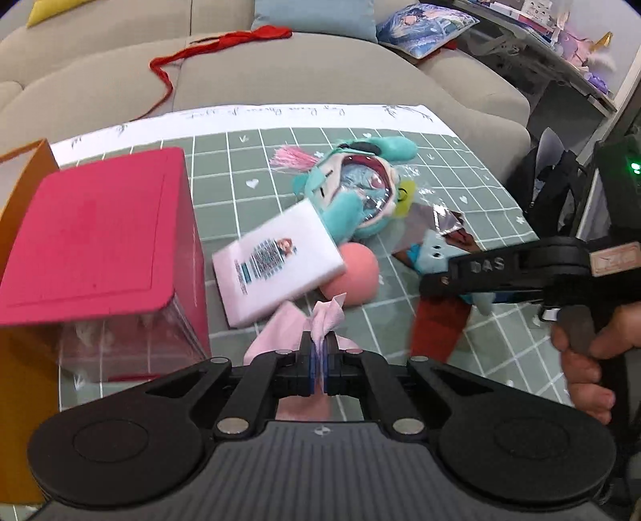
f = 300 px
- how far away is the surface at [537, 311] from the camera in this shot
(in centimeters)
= 29.2
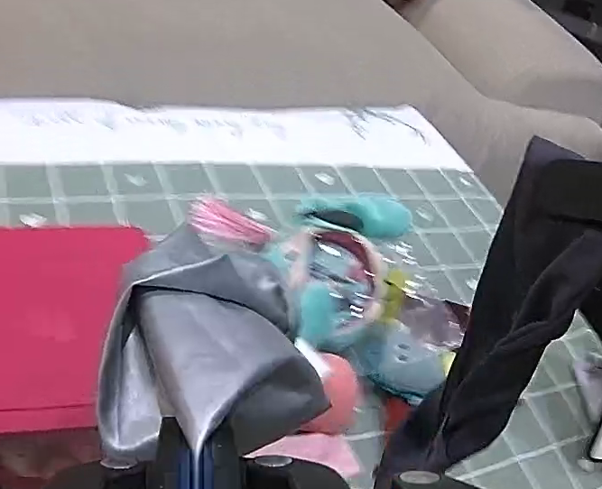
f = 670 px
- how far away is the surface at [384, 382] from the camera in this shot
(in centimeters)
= 45.2
